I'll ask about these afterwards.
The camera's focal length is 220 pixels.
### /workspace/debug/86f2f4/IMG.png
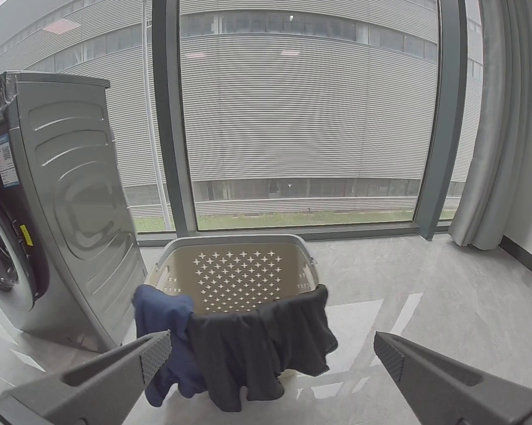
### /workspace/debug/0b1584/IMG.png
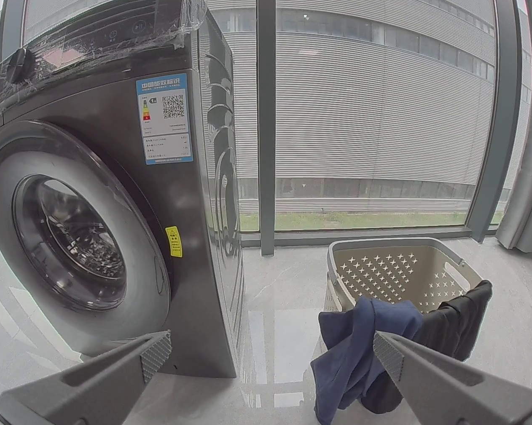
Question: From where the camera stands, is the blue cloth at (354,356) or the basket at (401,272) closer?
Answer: The blue cloth.

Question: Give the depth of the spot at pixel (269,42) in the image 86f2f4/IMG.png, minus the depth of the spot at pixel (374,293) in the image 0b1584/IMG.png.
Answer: 25.7 centimeters.

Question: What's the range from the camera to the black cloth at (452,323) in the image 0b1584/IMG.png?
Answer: 33.5 centimeters.

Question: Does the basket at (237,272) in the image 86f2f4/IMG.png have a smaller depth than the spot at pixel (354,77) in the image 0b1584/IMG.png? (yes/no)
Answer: Yes.

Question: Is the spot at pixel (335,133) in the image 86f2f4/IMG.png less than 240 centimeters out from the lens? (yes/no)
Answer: Yes.

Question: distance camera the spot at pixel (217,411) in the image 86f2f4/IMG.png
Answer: 44.1 centimeters.

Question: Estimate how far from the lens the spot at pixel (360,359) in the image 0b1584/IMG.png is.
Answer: 32.4 centimeters.

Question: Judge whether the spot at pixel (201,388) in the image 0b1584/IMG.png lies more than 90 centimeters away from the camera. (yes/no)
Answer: No.

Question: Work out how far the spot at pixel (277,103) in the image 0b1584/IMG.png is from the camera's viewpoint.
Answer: 96.3 centimeters.

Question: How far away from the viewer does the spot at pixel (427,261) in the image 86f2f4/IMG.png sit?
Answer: 102.2 centimeters.

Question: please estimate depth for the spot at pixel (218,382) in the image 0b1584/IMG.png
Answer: 51.4 centimeters.

